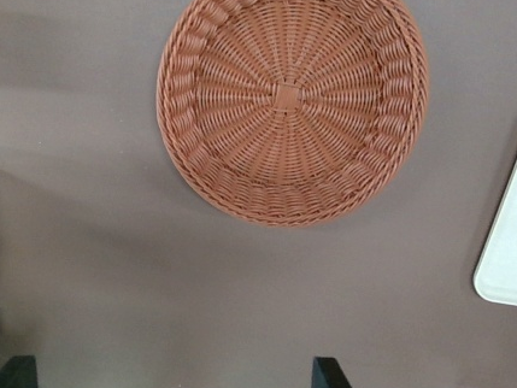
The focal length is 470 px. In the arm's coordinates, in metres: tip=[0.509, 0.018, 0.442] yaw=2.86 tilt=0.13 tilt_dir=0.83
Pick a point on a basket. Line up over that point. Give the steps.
Basket: pixel (294, 75)
Spot straight below the gripper: (220, 160)
Gap right in the image ≈ 0.086 m
Gap up in the image ≈ 0.100 m
Image right, in the arm's axes = (cos(yaw), sin(yaw)) = (cos(2.86), sin(2.86)) = (-0.961, 0.278)
Image up, in the arm's axes = (-sin(yaw), cos(yaw)) = (-0.278, -0.961)
Move = gap right × image right + gap up × image up = 0.086 × (-0.961, 0.278) + 0.100 × (-0.278, -0.961) = (-0.110, -0.072) m
Target = tip + move = (0.509, 0.018) + (-0.110, -0.072) = (0.399, -0.054) m
Distance to move = √((-0.110)² + (-0.072)²) = 0.131 m
Already lined up (within 0.02 m)? 0.131 ≥ 0.02, so no
